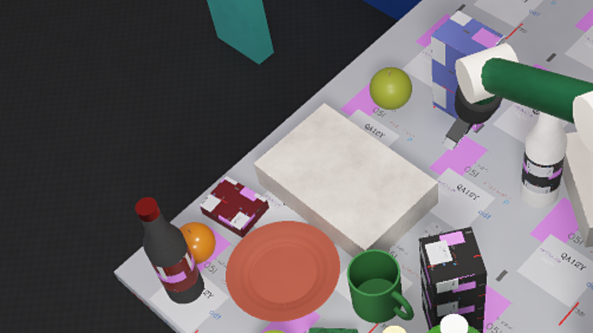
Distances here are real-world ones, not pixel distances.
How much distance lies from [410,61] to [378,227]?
394mm

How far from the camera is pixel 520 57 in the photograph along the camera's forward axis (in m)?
1.638

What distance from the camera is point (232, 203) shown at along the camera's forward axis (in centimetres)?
150.3

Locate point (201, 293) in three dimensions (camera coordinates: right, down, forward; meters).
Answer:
(-0.148, 0.198, 1.441)

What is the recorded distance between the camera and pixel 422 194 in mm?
1426

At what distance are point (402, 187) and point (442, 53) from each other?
0.738 feet

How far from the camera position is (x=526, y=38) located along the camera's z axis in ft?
5.453

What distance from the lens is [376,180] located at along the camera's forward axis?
4.767ft

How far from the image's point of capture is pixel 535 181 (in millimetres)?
1397

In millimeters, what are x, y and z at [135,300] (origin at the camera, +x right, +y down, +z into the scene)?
(-411, 342, 2359)

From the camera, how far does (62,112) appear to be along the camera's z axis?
2776 mm

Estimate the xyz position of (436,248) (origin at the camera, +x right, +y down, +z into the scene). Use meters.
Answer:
(0.182, 0.107, 1.201)

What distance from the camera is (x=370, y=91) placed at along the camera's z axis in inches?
62.38

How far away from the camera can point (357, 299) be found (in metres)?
1.333
